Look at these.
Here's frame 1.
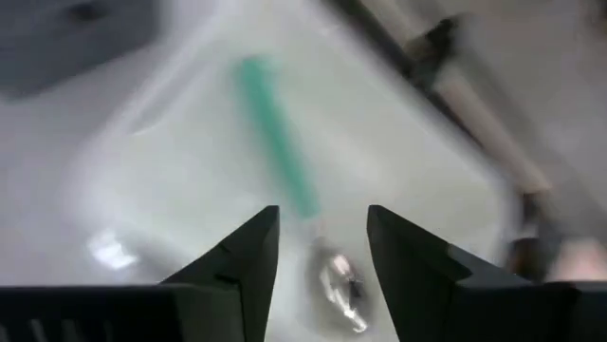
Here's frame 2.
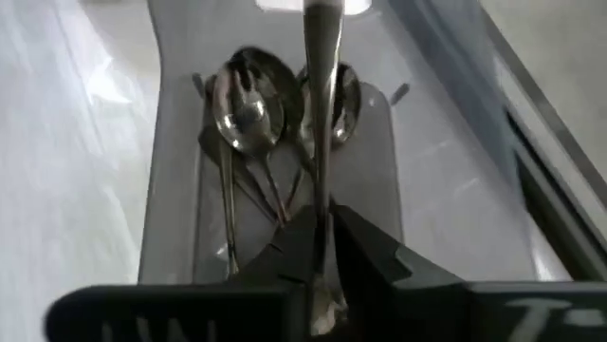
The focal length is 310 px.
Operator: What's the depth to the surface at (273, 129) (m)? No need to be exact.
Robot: 0.17
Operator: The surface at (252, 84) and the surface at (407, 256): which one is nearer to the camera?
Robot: surface at (407, 256)
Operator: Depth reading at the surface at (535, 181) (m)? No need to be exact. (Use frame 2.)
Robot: 0.19
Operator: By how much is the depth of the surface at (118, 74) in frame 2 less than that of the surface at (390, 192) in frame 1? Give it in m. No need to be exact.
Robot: 0.05
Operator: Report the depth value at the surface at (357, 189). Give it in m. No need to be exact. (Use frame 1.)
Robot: 0.24
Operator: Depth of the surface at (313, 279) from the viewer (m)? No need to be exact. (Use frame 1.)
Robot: 0.22
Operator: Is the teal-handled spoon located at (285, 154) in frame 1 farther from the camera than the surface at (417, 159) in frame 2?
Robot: Yes.
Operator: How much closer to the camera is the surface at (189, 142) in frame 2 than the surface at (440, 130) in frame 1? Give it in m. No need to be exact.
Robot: 0.08
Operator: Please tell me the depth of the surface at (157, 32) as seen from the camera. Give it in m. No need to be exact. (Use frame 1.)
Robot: 0.21
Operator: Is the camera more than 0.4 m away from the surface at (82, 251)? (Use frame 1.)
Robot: No.
